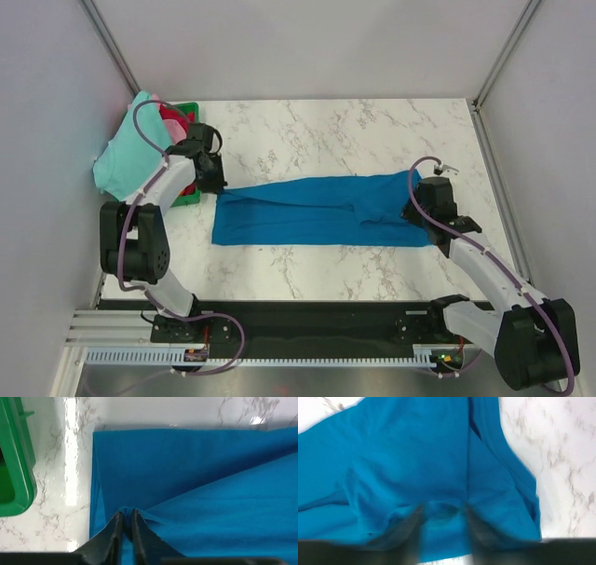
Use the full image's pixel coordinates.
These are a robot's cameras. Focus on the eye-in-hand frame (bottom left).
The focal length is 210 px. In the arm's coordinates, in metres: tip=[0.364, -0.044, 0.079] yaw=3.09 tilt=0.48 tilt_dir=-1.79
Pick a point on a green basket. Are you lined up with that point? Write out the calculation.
Green basket: pixel (12, 455)
Spot straight below the gripper: (126, 515)
Gap right in the picture ≈ -0.069 m
Gap up in the picture ≈ 0.043 m
Picture right, in the arm's axes = (cos(yaw), sin(yaw)) = (cos(3.09), sin(3.09)) = (-0.999, 0.052)
Picture up, in the arm's axes = (-sin(yaw), cos(yaw)) = (-0.052, -0.999)
Move = gap right * picture right + gap up * picture up = -0.069 * (-0.999, 0.052) + 0.043 * (-0.052, -0.999) = (0.067, -0.047) m
Goal = tip + move = (0.364, -0.044) + (0.067, -0.047) = (0.431, -0.091) m
Length of the move = sqrt(0.067^2 + (-0.047)^2) = 0.082 m
Lined up (within 0.02 m)? 0.082 >= 0.02, so no
